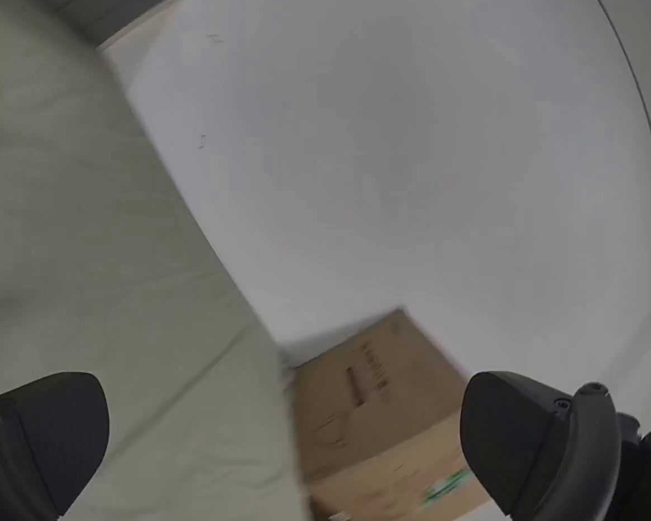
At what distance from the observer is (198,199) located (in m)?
1.03

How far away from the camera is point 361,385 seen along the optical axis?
93.2 centimetres

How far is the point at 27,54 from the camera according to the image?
357 mm

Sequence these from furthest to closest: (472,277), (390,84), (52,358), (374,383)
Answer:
(472,277) → (390,84) → (374,383) → (52,358)

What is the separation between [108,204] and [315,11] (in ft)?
3.29

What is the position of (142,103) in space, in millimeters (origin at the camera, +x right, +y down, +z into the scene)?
(-655, -566, 926)

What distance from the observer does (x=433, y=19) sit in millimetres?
998

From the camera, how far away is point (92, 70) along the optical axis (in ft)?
2.21

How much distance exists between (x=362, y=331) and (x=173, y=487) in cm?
96.2

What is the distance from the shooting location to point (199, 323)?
68.9 centimetres

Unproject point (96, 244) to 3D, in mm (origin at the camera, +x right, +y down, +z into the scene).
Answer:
(-386, -19, 445)

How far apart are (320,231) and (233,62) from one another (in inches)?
27.14

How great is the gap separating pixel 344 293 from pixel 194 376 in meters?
0.72

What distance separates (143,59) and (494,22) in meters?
1.49

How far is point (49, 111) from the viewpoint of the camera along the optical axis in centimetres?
41.0

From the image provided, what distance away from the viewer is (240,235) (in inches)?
42.71

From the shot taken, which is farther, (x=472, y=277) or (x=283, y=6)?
(x=472, y=277)

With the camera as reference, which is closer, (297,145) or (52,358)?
(52,358)

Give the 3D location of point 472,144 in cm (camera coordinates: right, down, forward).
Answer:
(58.9, -43.6, 111.9)

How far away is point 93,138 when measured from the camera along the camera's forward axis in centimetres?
56.2

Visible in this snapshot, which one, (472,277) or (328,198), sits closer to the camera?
(328,198)

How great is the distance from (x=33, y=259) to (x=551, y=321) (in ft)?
6.18

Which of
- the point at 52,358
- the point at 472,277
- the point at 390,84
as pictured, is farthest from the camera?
the point at 472,277
